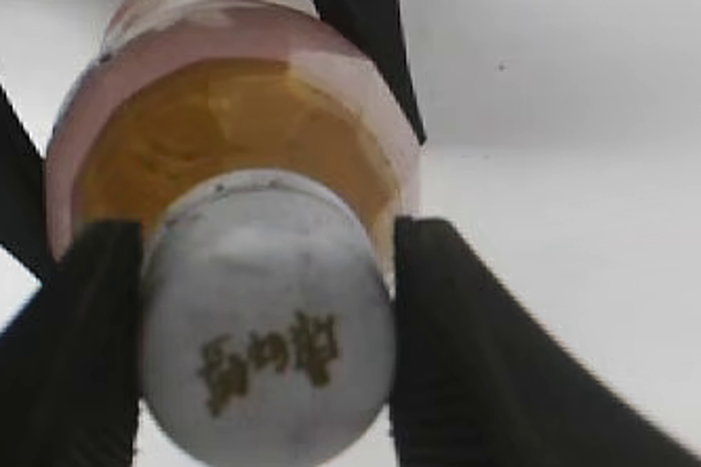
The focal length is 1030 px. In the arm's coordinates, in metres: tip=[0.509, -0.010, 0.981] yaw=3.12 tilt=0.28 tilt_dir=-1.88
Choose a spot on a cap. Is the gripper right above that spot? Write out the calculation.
Cap: at (266, 343)
Going straight down, the gripper lands at: (270, 300)
Error right in the image ≈ -0.002 m
Error up in the image ≈ 0.002 m
Image right, in the arm's axes = (cos(yaw), sin(yaw)) = (cos(3.12), sin(3.12)) = (-1.000, 0.022)
Image up, in the arm's axes = (-sin(yaw), cos(yaw)) = (-0.022, -1.000)
Move = error right · image right + error up · image up = -0.002 · (-1.000, 0.022) + 0.002 · (-0.022, -1.000) = (0.002, -0.002) m
New position = tip + move = (0.509, -0.010) + (0.002, -0.002) = (0.511, -0.012) m
Distance to move = √(0.002² + (-0.002)²) = 0.003 m
Lined up (within 0.02 m)? 0.003 < 0.02, so yes
